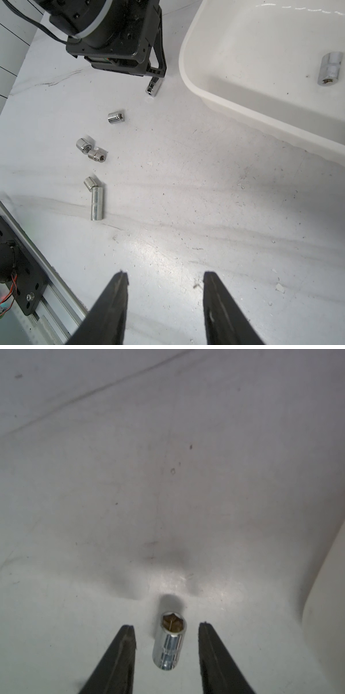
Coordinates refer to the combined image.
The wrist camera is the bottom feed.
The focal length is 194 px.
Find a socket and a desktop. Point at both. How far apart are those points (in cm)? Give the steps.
Socket: pixel (168, 647), depth ≈ 10.6 cm
Desktop: pixel (25, 528), depth ≈ 9.5 cm
Difference in the image plane ≈ 9.4 cm
Depth difference = 10.6 - 9.5 = 1.1 cm
Total distance = sqrt(difference in the image plane^2 + depth difference^2) = sqrt(9.4^2 + 1.1^2) = 9.5 cm
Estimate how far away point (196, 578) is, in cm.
10.5
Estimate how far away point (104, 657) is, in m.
0.074
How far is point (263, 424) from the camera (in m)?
0.080
